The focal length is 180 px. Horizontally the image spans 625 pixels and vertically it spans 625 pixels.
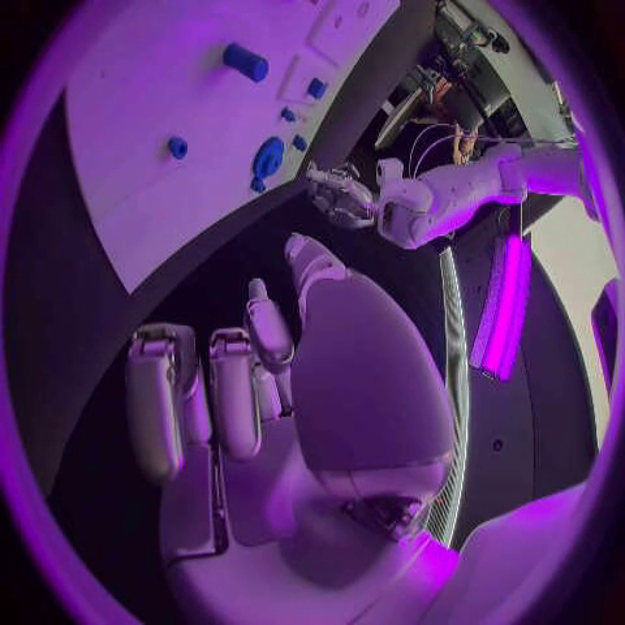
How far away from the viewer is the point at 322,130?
12.32 inches

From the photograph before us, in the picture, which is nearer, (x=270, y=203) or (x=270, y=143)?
(x=270, y=143)

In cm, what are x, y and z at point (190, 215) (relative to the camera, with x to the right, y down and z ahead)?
(-15.0, -10.0, 18.4)

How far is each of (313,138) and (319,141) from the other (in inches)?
1.89

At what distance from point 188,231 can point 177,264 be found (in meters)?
0.068

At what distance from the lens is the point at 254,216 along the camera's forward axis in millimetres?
380

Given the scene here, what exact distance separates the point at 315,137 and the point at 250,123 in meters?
0.220

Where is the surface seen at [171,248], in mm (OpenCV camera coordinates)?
(-180, -69, 185)

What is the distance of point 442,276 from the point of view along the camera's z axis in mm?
1854

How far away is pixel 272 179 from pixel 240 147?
14.4 centimetres

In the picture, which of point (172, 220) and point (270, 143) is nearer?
point (172, 220)

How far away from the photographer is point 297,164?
0.350 meters

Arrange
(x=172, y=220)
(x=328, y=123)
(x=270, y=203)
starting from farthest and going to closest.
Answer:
(x=270, y=203) → (x=328, y=123) → (x=172, y=220)

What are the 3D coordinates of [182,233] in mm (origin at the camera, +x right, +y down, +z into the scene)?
(-166, -85, 191)

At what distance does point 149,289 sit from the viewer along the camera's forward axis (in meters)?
0.197

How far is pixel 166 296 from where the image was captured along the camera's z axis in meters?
0.244

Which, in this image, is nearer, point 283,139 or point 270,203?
point 283,139

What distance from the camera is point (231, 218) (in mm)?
298

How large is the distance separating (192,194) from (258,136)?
10.8 centimetres

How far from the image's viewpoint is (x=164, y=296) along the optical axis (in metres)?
0.241

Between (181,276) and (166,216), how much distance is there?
139 mm

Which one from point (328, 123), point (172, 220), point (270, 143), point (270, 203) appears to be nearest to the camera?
point (172, 220)

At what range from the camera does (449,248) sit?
6.475ft
